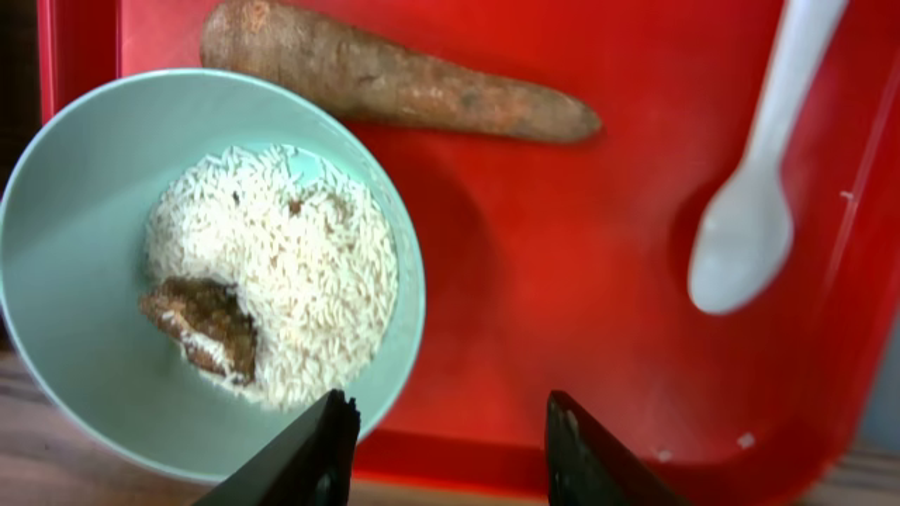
> Using the white spoon located at (754,211) as the anchor, say whether the mint-green bowl located at (85,281) is right or left of it in the image.
Left.
> What horizontal direction, left or right, takes the white spoon located at (754,211) to the brown scrap located at (204,326) in this picture?
Left.
> Please state how far the brown scrap located at (204,326) has to travel left/right, up/down and forward/back, in directions relative to the camera, to get to the brown sausage located at (394,79). Report lengths in cm.
6.5 cm right; 7.7 cm up; 1.2 cm back.
> In screen terms, is the white spoon located at (754,211) up or down from the brown sausage located at (394,79)?
Down.
